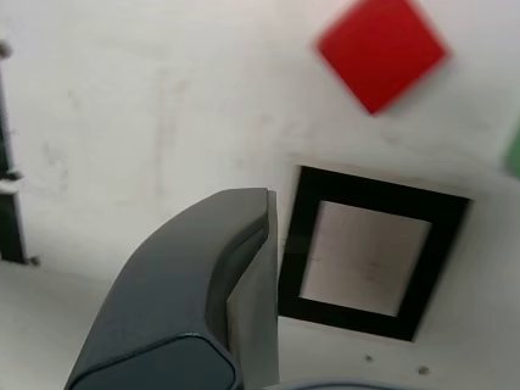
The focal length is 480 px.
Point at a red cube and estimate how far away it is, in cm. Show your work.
Pixel: (382, 45)
Edge pixels: (351, 7), (414, 82)
Size in pixels = √((414 - 351)² + (82 - 7)²) = 98 px
Physical size ≈ 3.9 cm
Depth = focal length · physical size / size in pixels = 480 · 3.9 / 98 = 19.1 cm
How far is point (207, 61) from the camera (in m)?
0.24
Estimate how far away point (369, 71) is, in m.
0.20
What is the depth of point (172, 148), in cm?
26.5
